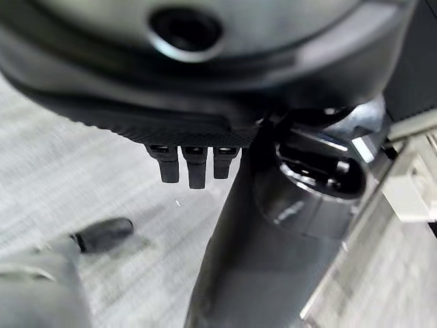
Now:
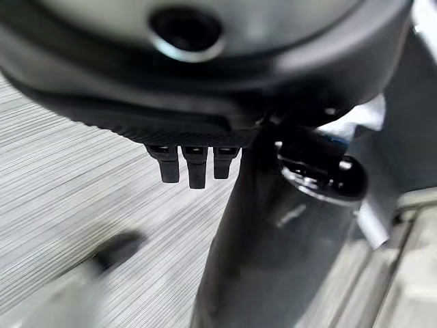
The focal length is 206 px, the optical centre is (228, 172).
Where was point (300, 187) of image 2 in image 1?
moved
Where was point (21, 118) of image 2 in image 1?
hidden
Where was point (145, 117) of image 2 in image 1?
on the gripper
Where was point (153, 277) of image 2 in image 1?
[151, 170]
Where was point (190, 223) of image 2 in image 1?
hidden
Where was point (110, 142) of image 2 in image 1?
hidden
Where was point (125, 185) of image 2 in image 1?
hidden
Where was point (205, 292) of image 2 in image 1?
on the gripper
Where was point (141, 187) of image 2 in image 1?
hidden
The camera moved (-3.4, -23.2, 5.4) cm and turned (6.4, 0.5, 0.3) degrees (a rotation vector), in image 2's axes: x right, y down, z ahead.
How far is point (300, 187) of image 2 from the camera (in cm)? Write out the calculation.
In image 1: it moved, so can't triangulate
Estimated depth ≈ 6.1 cm
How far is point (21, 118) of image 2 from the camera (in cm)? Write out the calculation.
In image 1: hidden, so can't triangulate
Estimated depth ≈ 52.1 cm
